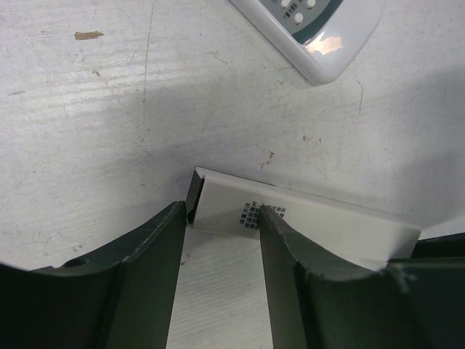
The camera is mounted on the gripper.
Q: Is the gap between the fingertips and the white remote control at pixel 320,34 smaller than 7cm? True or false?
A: false
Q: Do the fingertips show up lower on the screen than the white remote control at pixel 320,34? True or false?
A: true
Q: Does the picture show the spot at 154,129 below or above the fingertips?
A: above
